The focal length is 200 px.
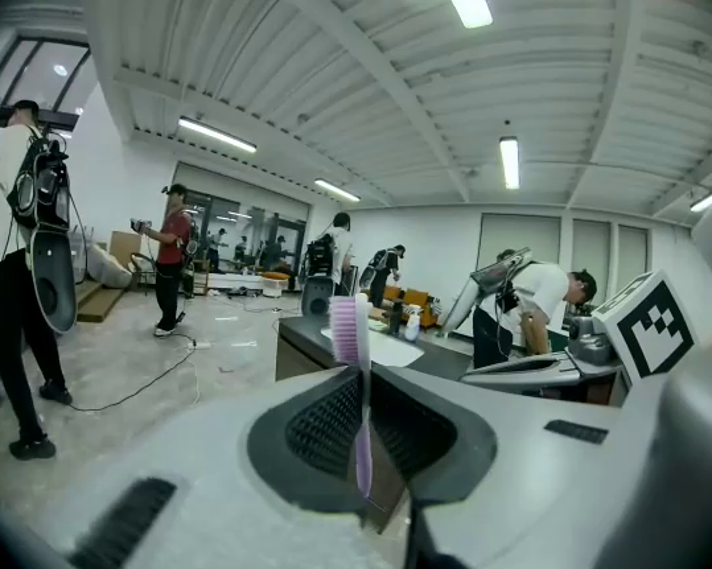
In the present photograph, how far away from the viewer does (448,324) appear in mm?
1179

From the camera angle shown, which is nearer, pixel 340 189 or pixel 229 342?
pixel 229 342

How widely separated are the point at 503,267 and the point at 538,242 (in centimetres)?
317.6

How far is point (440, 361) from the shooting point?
734mm

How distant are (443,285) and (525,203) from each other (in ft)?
7.519

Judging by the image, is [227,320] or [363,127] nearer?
[363,127]

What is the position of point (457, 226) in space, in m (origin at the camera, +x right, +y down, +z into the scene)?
(2.180, -1.229, 3.849)

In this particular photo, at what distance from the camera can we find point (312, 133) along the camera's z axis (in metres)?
2.427

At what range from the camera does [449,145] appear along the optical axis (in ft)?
7.095

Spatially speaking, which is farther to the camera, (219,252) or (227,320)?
(219,252)

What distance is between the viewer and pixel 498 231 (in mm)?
3357

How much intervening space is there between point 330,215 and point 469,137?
432.1 cm

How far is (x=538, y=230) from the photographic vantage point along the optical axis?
2861 mm

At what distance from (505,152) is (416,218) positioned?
2.900 metres

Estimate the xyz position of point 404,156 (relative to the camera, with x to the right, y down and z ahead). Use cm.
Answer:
(75.7, -199.7, 268.8)

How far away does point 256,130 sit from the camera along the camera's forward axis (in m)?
2.183

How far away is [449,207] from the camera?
12.947ft

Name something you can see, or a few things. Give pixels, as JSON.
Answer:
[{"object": "pale purple toothbrush", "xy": [352, 328]}]
